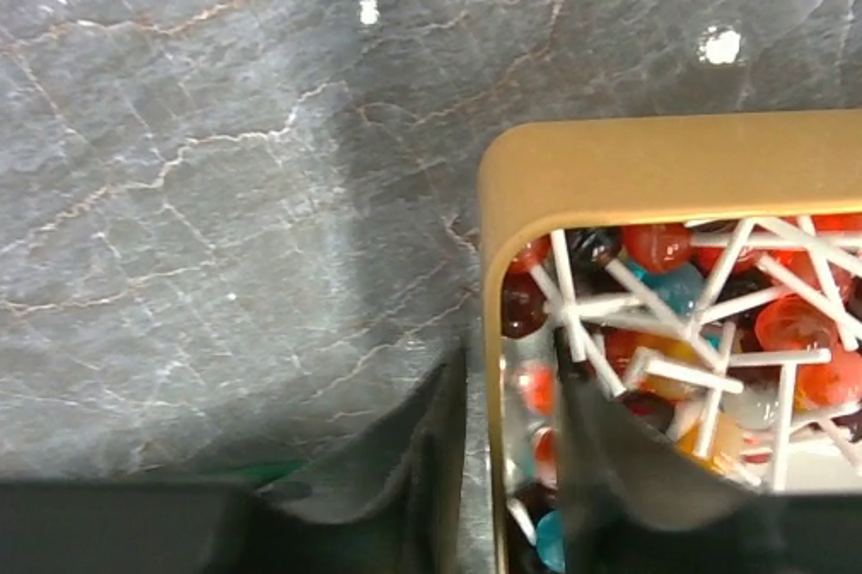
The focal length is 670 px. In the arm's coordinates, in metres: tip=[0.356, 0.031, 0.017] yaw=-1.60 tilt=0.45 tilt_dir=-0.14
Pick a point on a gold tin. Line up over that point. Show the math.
Gold tin: pixel (668, 168)
Going straight down, the gripper lands at: (509, 359)
Gap right in the image ~ 0.024 m
Gap up in the image ~ 0.052 m
Image right, in the arm's axes = (cos(yaw), sin(yaw)) = (cos(-1.60), sin(-1.60)) = (-0.029, -1.000)
Image up, in the arm's axes = (-sin(yaw), cos(yaw)) = (1.000, -0.029)
Move = gap right * image right + gap up * image up = 0.024 * (-0.029, -1.000) + 0.052 * (1.000, -0.029) = (0.051, -0.026) m
New position = tip + move = (0.356, 0.031) + (0.051, -0.026) = (0.407, 0.005) m
Length of the move = sqrt(0.051**2 + (-0.026)**2) = 0.057 m
Lined up already (within 0.02 m)? 0.057 >= 0.02, so no
